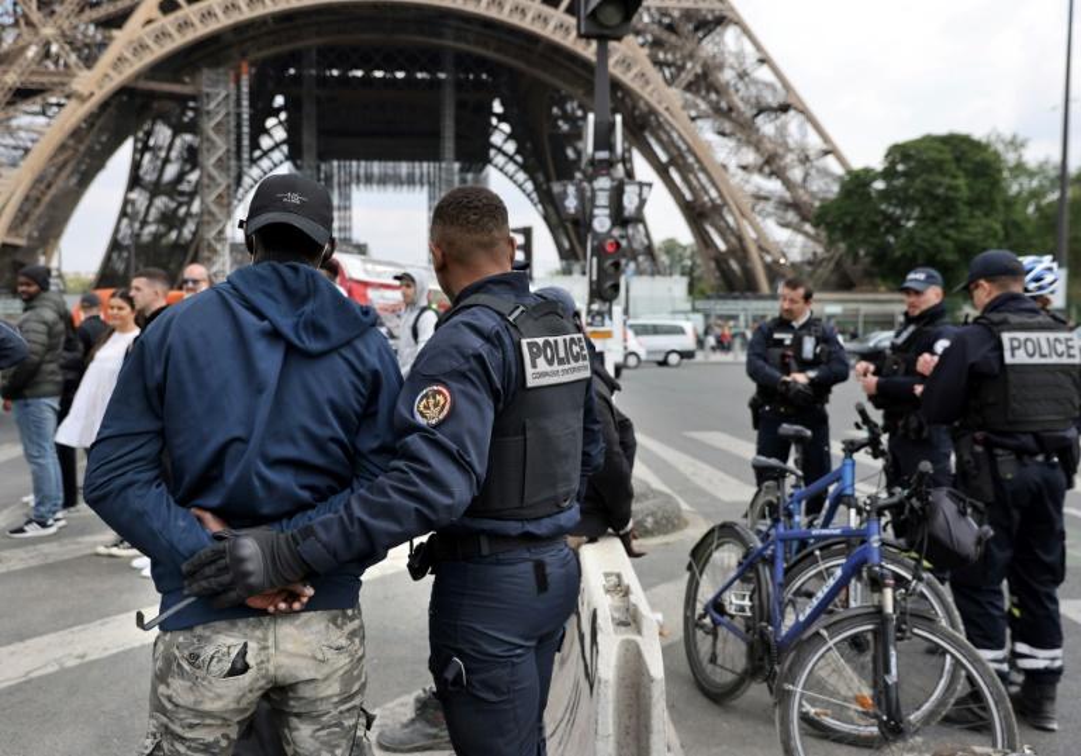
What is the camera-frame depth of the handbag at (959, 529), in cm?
291.6
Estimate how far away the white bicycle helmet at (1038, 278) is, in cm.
390.8
